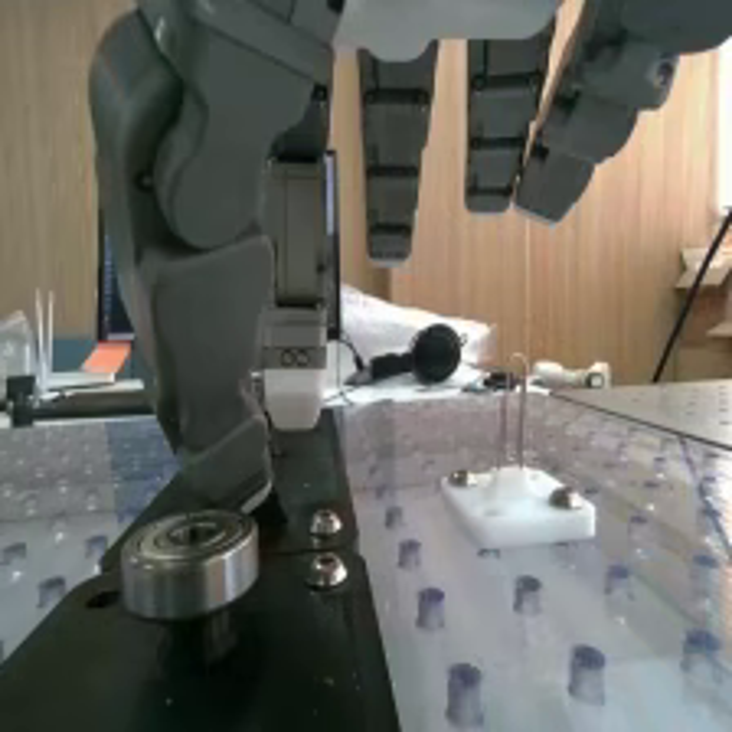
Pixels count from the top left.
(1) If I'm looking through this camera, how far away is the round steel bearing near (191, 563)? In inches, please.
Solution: 2.9 inches.
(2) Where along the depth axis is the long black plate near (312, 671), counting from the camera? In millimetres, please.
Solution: 75 millimetres.
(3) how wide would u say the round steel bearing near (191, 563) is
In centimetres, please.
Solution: 2.3 centimetres.
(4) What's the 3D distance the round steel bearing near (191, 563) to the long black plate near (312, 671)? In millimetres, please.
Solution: 25 millimetres.
